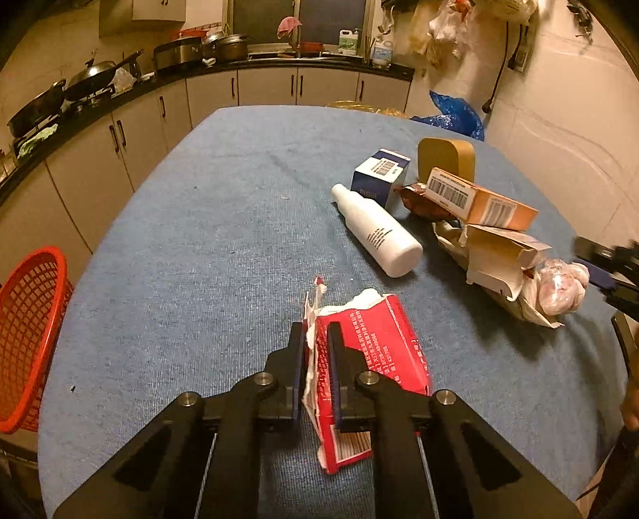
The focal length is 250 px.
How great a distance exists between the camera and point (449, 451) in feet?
0.139

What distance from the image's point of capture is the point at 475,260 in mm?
129

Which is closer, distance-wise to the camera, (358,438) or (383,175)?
(358,438)

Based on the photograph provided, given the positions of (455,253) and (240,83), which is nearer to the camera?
(455,253)

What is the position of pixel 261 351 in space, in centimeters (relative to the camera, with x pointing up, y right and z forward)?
(-4.9, -3.1, 12.3)

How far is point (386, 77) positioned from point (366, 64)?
0.259 meters

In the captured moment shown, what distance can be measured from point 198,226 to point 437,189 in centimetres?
18.3

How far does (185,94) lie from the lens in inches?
45.47

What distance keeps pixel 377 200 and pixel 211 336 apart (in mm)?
161

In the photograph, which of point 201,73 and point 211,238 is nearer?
point 211,238

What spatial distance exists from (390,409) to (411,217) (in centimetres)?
18.9

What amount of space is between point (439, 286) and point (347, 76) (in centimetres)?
153.3

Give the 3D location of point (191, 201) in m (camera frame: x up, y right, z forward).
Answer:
(0.055, -0.119, 0.205)

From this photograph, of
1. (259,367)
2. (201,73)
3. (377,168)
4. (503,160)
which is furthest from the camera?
(201,73)

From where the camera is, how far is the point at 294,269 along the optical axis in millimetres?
163

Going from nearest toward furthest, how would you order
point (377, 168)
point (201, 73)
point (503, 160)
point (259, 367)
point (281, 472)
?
point (281, 472) < point (259, 367) < point (377, 168) < point (503, 160) < point (201, 73)

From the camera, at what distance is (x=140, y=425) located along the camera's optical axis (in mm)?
81

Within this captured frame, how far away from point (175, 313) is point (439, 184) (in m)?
0.189

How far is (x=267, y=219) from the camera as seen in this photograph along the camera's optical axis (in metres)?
0.195

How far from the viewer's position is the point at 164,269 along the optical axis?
0.495 ft

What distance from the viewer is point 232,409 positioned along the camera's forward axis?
60 mm

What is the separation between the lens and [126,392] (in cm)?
9.0

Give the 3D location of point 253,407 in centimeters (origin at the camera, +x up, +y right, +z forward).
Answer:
(-4.4, -2.0, 6.2)
